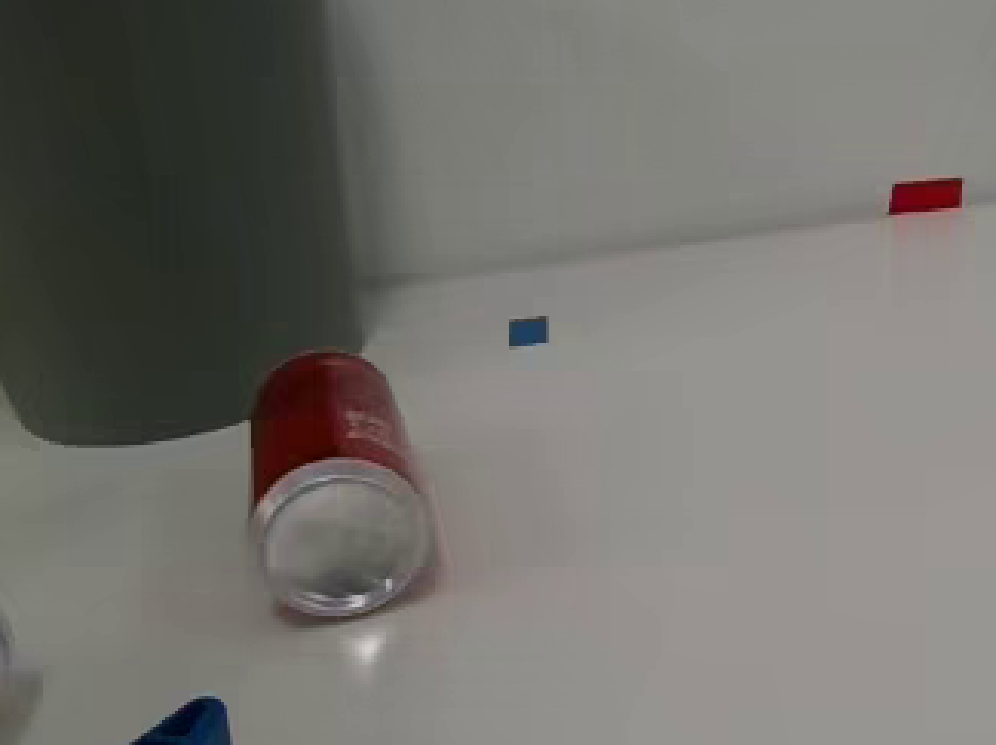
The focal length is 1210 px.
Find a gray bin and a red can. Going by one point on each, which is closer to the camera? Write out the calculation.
Gray bin: at (142, 176), depth ≈ 46.5 cm
Red can: at (335, 489), depth ≈ 34.8 cm
Depths: 34.8 < 46.5
Answer: red can
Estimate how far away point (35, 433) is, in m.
0.525
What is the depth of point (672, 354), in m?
0.544
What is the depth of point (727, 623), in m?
0.348
